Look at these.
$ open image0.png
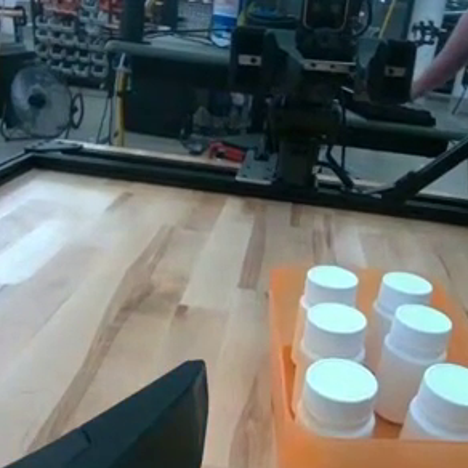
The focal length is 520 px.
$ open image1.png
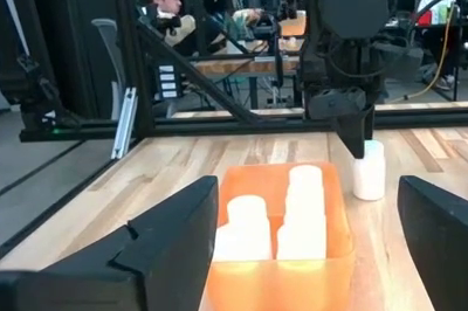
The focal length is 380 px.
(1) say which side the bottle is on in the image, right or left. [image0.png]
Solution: right
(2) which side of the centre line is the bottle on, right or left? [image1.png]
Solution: right
